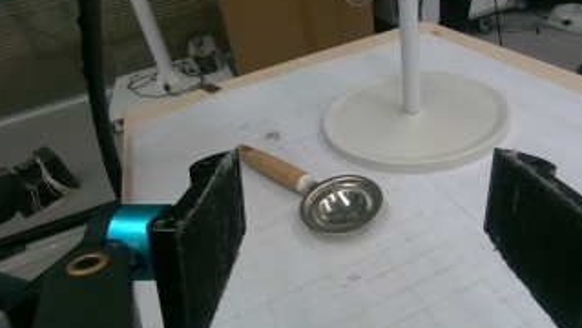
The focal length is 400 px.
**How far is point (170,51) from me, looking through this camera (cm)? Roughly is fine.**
262 cm

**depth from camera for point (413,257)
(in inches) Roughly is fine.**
11 in

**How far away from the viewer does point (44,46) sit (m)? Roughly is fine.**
2.52 m

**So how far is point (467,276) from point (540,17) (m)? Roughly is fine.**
2.75 m

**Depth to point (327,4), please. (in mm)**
1963 mm

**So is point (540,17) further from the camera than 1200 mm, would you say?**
yep

